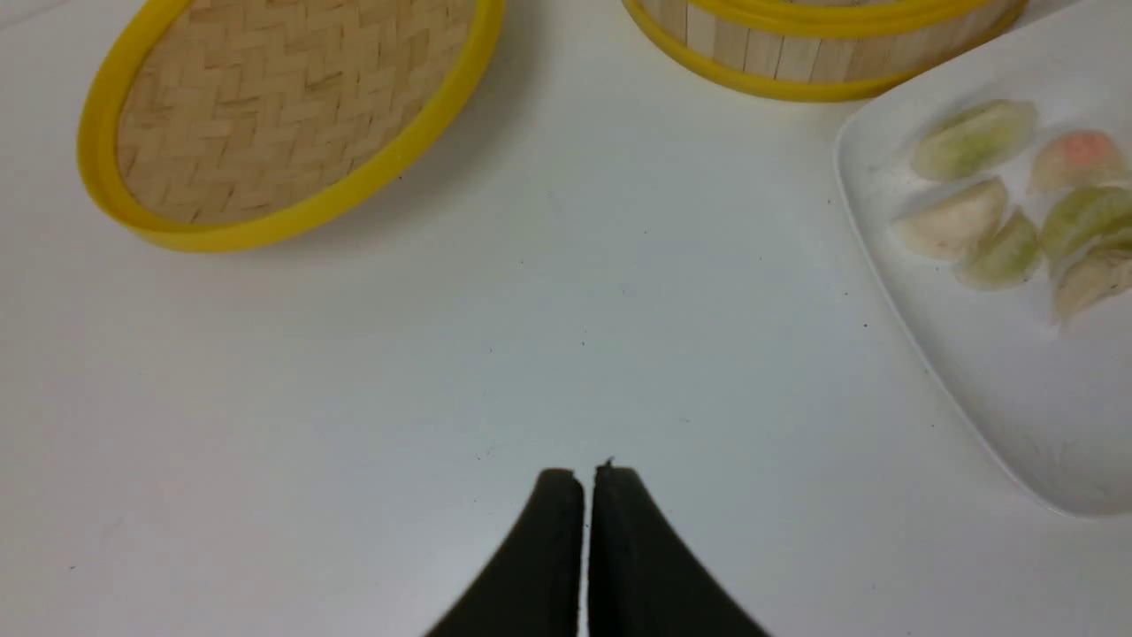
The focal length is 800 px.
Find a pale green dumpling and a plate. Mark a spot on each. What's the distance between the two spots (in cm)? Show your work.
Pale green dumpling: at (980, 138), depth ≈ 39.7 cm
Plate: at (1036, 379), depth ≈ 38.0 cm
Gap across the image ≈ 11.9 cm
Depth gap = 39.7 - 38.0 = 1.7 cm
Straight-line distance = √(gap across the image² + depth gap²) = √(11.9² + 1.7²) = 12.0 cm
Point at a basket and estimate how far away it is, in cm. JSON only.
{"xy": [803, 49], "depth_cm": 39.9}
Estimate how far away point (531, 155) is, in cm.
45.3
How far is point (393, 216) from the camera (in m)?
0.453
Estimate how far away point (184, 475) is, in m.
0.426
